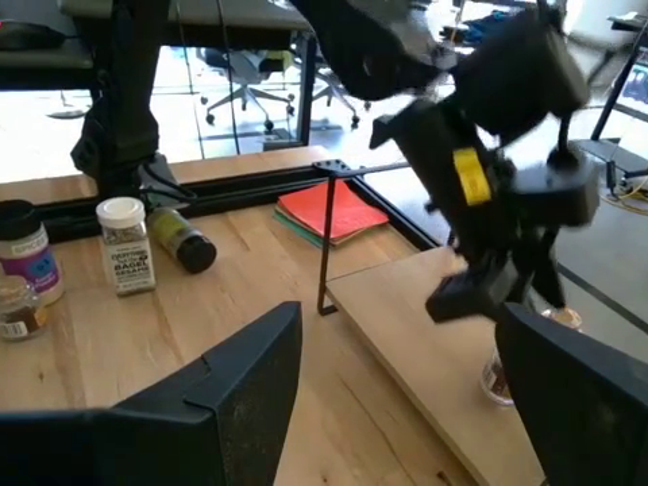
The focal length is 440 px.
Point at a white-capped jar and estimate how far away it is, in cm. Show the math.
Pixel: (128, 262)
Endpoints: (117, 197), (134, 291)
Size in pixels = sqrt((134 - 117)^2 + (291 - 197)^2) = 96 px
Real size: about 10.9 cm
Distance from the camera = focal length * real size / size in pixels = 440 * 10.9 / 96 = 50.0 cm
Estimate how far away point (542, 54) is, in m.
0.25
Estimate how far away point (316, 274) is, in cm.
58.0
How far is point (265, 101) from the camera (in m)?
3.19
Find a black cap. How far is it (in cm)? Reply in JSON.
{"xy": [8, 216], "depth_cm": 41.9}
